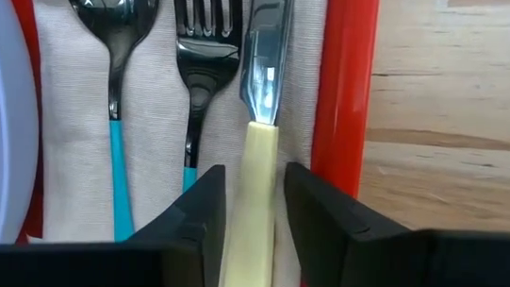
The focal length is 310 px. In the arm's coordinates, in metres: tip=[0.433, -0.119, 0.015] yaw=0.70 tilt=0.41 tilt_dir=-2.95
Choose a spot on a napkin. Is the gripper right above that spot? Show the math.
Napkin: at (69, 123)
Where the gripper would land: (255, 175)
Offset right in the image ~ -0.079 m
Offset up in the image ~ 0.015 m
Image right, in the arm's axes = (cos(yaw), sin(yaw)) = (cos(0.70), sin(0.70)) = (0.765, 0.644)
Image up, in the arm's axes = (-sin(yaw), cos(yaw)) = (-0.644, 0.765)
Move = offset right * image right + offset up * image up = -0.079 * (0.765, 0.644) + 0.015 * (-0.644, 0.765) = (-0.070, -0.039) m
Goal = tip + move = (0.433, -0.119) + (-0.070, -0.039) = (0.363, -0.158) m
Distance to move = sqrt((-0.070)**2 + (-0.039)**2) = 0.080 m
Lined up (within 0.02 m)? 0.080 >= 0.02, so no
